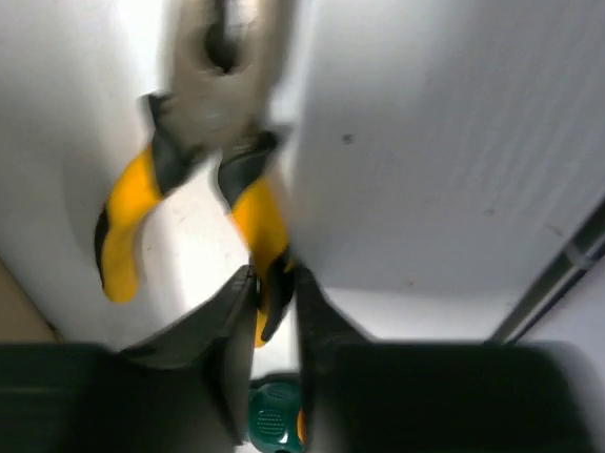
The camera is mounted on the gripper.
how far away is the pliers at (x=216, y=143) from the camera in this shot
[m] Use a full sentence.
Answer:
From the viewpoint of this photo, the pliers at (x=216, y=143) is 0.103 m away.
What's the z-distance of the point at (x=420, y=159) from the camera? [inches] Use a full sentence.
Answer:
The camera sees the point at (x=420, y=159) at a depth of 4.3 in.
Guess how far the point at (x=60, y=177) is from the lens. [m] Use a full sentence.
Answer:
The point at (x=60, y=177) appears at a camera distance of 0.136 m.
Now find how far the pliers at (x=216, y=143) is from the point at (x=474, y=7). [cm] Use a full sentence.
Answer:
Measured point to point, the point at (x=474, y=7) and the pliers at (x=216, y=143) are 6.4 cm apart.
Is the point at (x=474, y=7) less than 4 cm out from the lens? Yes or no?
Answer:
No.
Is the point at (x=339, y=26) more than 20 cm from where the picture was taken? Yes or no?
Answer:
No.
